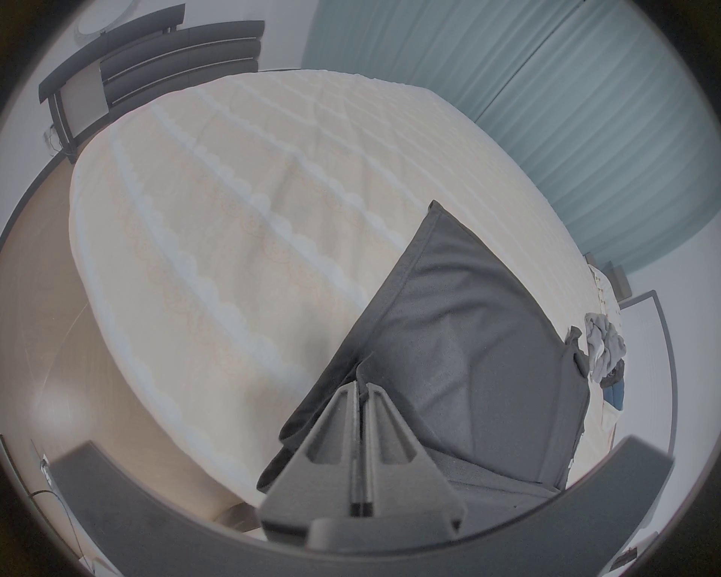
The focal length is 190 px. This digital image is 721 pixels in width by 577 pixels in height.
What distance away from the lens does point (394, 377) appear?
138 millimetres

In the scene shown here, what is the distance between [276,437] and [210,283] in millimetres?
112

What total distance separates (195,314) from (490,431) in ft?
0.884

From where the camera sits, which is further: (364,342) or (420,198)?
(420,198)

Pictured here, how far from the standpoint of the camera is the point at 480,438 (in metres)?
0.135

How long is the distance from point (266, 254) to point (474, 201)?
339 mm

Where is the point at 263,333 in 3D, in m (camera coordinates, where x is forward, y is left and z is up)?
(0.120, 0.064, -0.030)

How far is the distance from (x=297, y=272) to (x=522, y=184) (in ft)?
2.967

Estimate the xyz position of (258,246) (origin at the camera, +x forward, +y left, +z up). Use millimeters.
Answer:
(137, 78, 32)

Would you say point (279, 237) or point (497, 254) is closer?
point (279, 237)

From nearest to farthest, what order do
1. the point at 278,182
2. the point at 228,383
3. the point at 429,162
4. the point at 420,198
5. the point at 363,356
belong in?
the point at 228,383
the point at 363,356
the point at 278,182
the point at 420,198
the point at 429,162

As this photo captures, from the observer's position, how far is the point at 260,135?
0.180 metres

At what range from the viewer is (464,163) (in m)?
0.357

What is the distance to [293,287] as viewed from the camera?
13.8cm

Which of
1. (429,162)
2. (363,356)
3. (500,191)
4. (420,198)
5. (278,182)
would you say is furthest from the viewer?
(500,191)

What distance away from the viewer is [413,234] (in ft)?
0.671

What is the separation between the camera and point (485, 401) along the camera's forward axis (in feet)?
0.493

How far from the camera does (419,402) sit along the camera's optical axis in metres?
0.134

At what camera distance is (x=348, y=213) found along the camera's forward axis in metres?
0.181

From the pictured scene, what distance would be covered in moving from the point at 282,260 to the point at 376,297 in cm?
8.0

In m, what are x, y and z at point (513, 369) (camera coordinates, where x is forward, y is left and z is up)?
(0.177, -0.176, -0.092)

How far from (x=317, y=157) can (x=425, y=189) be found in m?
0.149

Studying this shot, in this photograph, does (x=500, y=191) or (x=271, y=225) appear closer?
(x=271, y=225)
